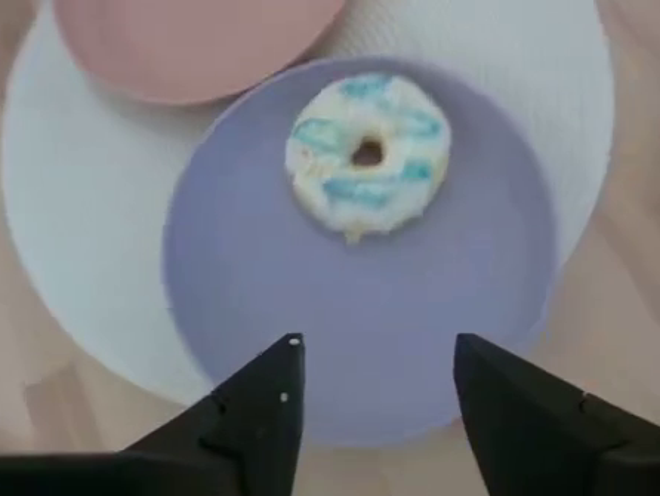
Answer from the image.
Tell me: left or right, which way does the pink plate at (173, 51) have to move in this photo to be in line with the gripper?
A: right
B: left

A

moving the gripper right: does that increase its distance from the purple plate at (381, 296)?
A: Yes
B: No

B

hey, in this photo is the pink plate at (173, 51) on the left or right side of the white donut?
A: right
B: left

B

Down or up in the picture: which way must the purple plate at (381, 296) go to end up at the pink plate at (173, 51)?
A: down
B: up

B

In this image, which way should the gripper move vertically to get closer to the white donut? Pick up or down.
A: up
B: down

A

